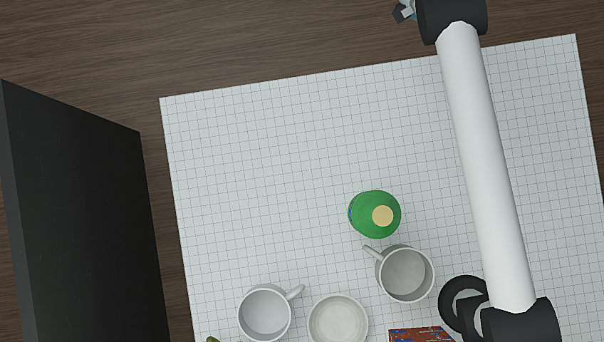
- the bowl seen at column 337, row 320 depth: 1.52 metres
- farther from viewpoint the bottle seen at column 375, row 214 vs the mug seen at column 403, row 272: the mug
- distance camera to pixel column 178, row 307: 2.13 metres
- spatial distance the bottle seen at column 375, row 214 to the mug seen at column 403, row 272: 0.32 metres
- pixel column 500, row 194 z-depth: 1.12 metres
